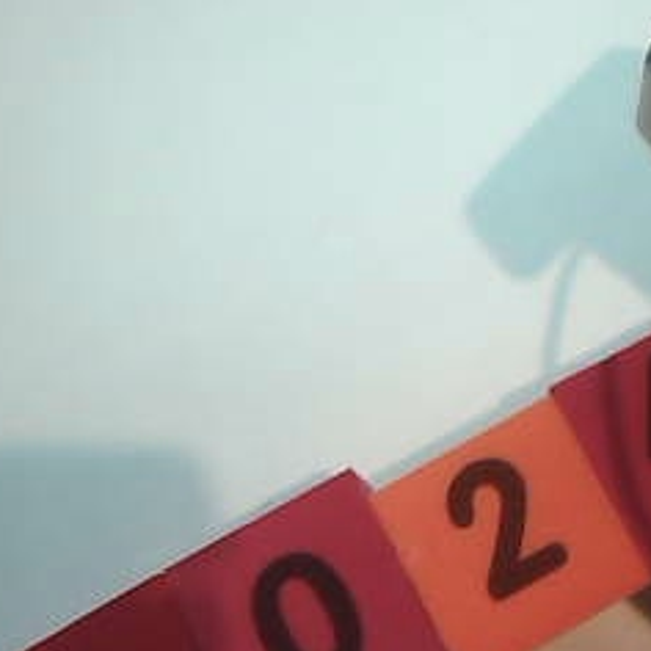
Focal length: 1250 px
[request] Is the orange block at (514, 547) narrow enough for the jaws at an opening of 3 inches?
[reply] yes
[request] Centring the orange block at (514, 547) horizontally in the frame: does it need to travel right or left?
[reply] left
